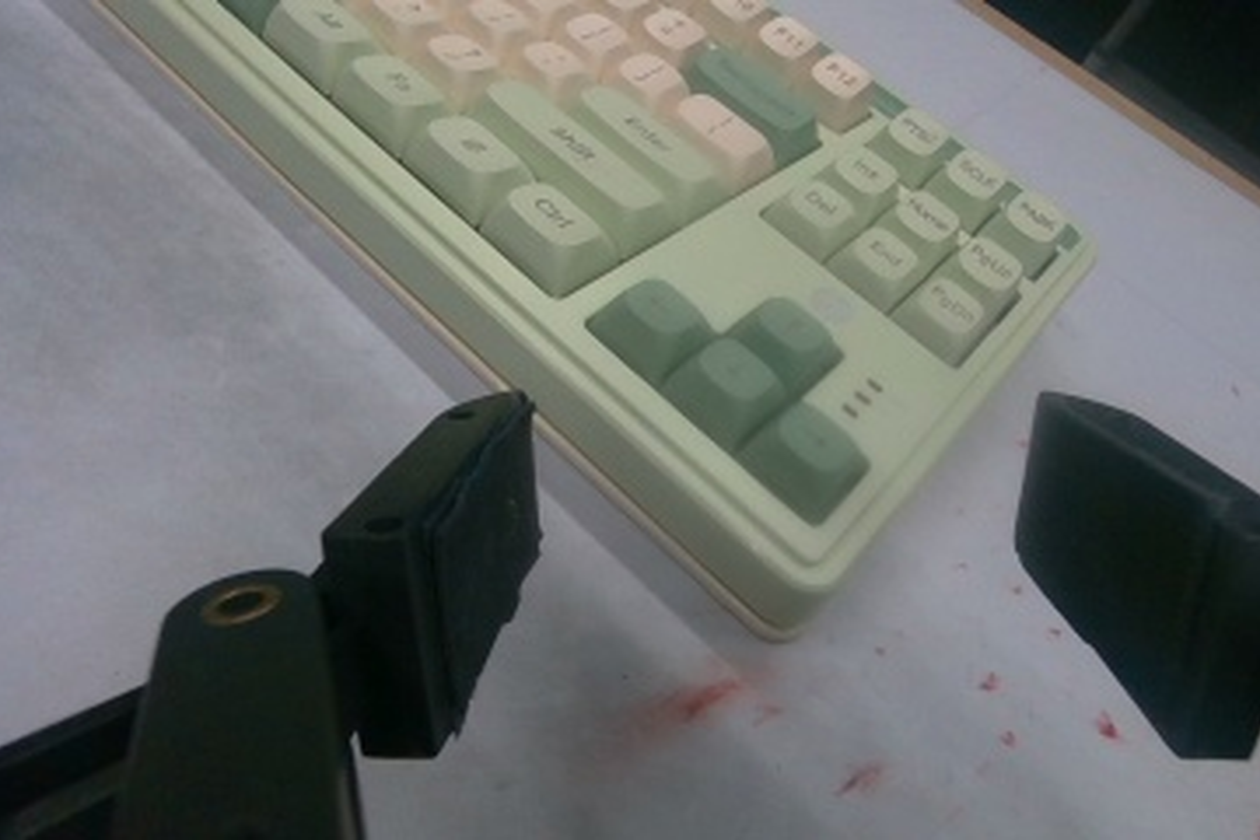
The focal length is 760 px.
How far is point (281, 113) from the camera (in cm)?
15.5
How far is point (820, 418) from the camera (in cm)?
13.9
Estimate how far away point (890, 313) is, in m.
0.171
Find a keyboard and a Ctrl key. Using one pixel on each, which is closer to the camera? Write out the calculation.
Keyboard: pixel (708, 243), depth ≈ 16.7 cm
Ctrl key: pixel (537, 229), depth ≈ 14.6 cm
Comparison: 14.6 < 16.7
Closer to the camera: Ctrl key
